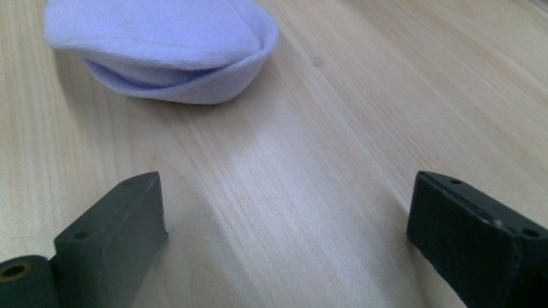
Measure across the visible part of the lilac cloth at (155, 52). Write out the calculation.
Actual size ≈ 6.9 cm
Edge pixels: (76, 52), (270, 52)
Size in the image = 270 − 76 = 194 px
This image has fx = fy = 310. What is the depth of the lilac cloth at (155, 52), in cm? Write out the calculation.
Distance from the camera = focal length × actual size / size in the image = 310 × 6.9 / 194 = 11.0 cm
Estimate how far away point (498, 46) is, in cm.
14.4
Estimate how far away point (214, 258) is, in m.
0.098
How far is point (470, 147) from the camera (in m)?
0.117
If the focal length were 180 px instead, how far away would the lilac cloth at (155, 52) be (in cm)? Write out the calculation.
Distance from the camera = focal length × actual size / size in the image = 180 × 6.9 / 194 = 6.4 cm
